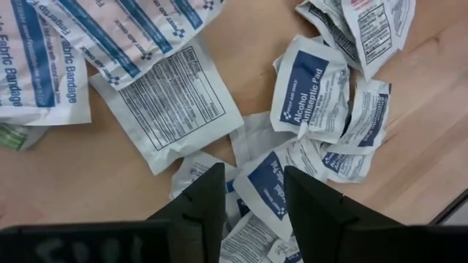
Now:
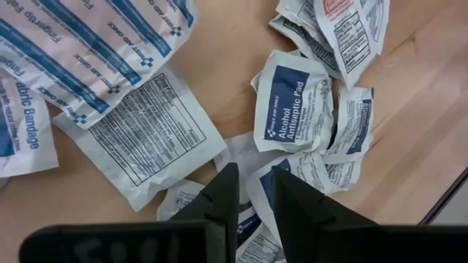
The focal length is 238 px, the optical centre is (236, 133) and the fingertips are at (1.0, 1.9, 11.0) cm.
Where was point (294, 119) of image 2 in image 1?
[310, 105]
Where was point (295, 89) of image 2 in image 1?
[314, 76]
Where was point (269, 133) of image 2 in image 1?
[285, 115]
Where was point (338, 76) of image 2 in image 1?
[357, 66]
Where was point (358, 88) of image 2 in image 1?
[376, 80]
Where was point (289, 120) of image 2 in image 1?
[305, 105]
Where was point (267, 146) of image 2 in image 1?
[282, 127]
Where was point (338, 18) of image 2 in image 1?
[364, 8]
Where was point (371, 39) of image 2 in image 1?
[394, 32]
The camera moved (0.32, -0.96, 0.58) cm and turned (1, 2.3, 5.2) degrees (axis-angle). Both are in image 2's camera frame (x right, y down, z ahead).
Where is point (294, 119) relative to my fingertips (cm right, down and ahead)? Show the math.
Match in image 1: (310, 105)
Lens distortion: small
Corrected for the turn = (310, 105) rotated by (-1, -2.3, -5.2) degrees = (297, 103)
Shift in y = 103 − 119 = -16 px
Pixels from centre = 103 − 133 = -30 px
Depth = (focal length × move down − pixels from centre × move ahead) / shift = (238 × (-0.96) − (-30) × 0.58) / (-16) = (-228.48 − (-17.4)) / (-16) = -211.08 / (-16) = 13.2 cm
Right of the camera = (x − centre x) × depth / focal length = (294 − 236) × 13.2 / 238 = 3.2 cm
Down from the camera = (y − centre y) × depth / focal length = (119 − 133) × 13.2 / 238 = -0.8 cm
Offset = (right, down, depth) − fingertips = (3.2, -0.8, 13.2) − (1.0, 1.9, 11.0) = (2.2, -2.7, 2.2) cm
Between the fingers? no
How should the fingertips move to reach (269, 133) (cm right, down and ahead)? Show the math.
Match in image 1: (285, 115)
Lens distortion: small
Corrected for the turn = (285, 115) rotated by (-1, -2.3, -5.2) degrees = (273, 115)
Shift in y = 115 − 133 = -18 px
Pixels from centre = 115 − 133 = -18 px
Depth = (focal length × move down − pixels from centre × move ahead) / shift = (238 × (-0.96) − (-18) × 0.58) / (-18) = (-228.48 − (-10.44)) / (-18) = -218.04 / (-18) = 12.1 cm
Right of the camera = (x − centre x) × depth / focal length = (269 − 236) × 12.1 / 238 = 1.7 cm
Down from the camera = (y − centre y) × depth / focal length = (133 − 133) × 12.1 / 238 = 0.0 cm
Offset = (right, down, depth) − fingertips = (1.7, 0.0, 12.1) − (1.0, 1.9, 11.0) = (0.7, -1.9, 1.1) cm
Between the fingers? no
